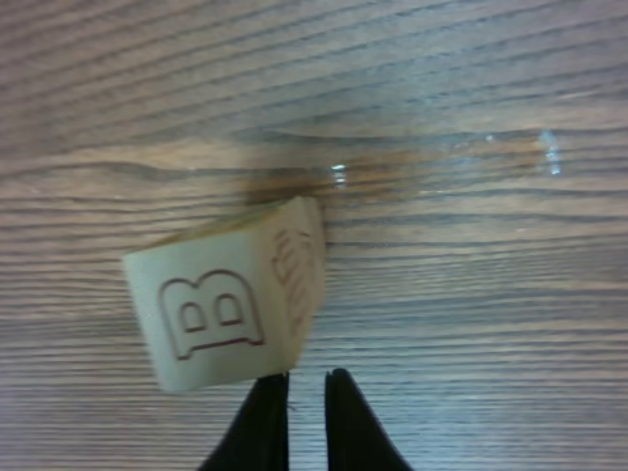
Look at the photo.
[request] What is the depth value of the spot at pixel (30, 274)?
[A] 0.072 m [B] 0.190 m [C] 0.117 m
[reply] B
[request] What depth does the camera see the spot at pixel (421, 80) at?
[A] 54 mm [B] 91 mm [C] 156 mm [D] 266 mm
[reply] C
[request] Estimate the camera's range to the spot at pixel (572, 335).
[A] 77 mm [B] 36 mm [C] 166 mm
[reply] C
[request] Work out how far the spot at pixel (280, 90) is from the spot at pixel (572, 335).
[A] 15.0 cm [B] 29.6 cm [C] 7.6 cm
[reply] A
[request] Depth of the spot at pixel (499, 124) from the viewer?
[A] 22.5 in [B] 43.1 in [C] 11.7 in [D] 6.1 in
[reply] D
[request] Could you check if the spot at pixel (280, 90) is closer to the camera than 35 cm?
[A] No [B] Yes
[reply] B
